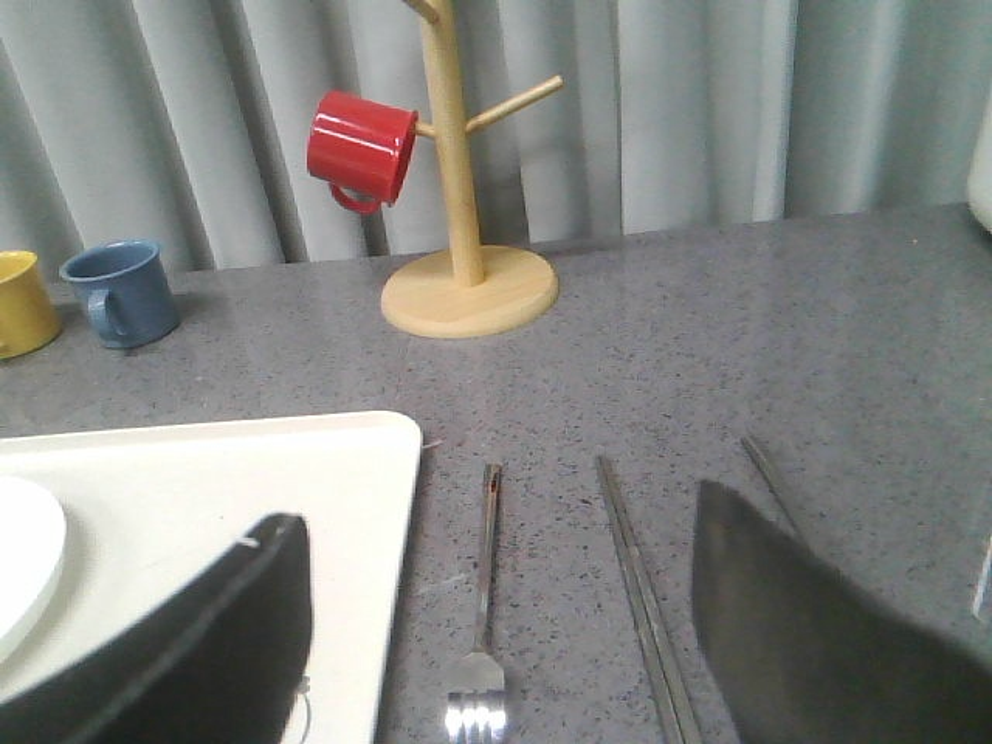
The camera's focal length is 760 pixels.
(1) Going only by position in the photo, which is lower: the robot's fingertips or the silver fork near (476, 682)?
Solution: The silver fork near (476, 682)
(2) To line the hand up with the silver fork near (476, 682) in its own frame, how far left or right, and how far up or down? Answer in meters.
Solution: 0.011 metres to the left, 0.178 metres down
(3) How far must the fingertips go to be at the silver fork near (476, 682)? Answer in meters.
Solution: 0.242 metres
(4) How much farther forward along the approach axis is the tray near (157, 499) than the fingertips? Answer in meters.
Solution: 0.295 metres
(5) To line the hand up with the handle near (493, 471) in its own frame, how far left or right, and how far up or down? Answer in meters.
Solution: 0.004 metres to the left, 0.150 metres down
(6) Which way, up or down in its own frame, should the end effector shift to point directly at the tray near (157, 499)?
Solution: Down
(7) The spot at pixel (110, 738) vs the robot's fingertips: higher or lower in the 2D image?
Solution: Lower
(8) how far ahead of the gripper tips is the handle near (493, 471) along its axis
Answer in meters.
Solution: 0.295 metres
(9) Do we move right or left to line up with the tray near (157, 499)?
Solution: Left
